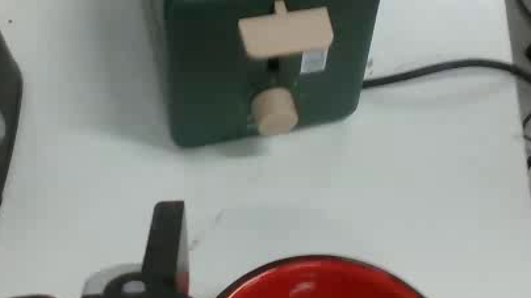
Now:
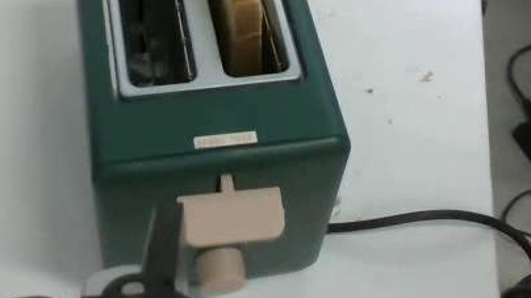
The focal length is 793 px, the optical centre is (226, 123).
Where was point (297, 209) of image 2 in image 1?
[340, 39]
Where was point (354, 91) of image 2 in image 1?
out of view
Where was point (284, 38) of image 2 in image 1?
out of view
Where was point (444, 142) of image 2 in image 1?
[464, 7]
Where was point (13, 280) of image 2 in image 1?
[89, 142]
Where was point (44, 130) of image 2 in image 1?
[100, 20]
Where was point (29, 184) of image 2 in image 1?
[93, 65]
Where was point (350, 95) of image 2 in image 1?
out of view
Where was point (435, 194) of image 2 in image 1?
[459, 51]
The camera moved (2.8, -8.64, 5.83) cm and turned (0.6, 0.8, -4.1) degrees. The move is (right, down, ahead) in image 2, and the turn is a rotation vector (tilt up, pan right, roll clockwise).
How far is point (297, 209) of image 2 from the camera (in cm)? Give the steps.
In image 1: (340, 39)
Lens distortion: small
With the camera's turn undone = (340, 39) rotated by (-0.6, -0.8, 4.1) degrees = (334, 55)
Shift in y = 55 - 209 = -154 px
Pixels from centre = 55 - 123 = -68 px
Depth = (focal length * move down - pixels from centre * move ahead) / shift = (793 * (-8.64) - (-68) * 5.83) / (-154) = (-6851.52 - (-396.44)) / (-154) = -6455.08 / (-154) = 41.9 cm
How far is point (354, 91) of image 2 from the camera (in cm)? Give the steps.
In image 1: out of view, so can't triangulate
Estimated depth ~ 60.0 cm
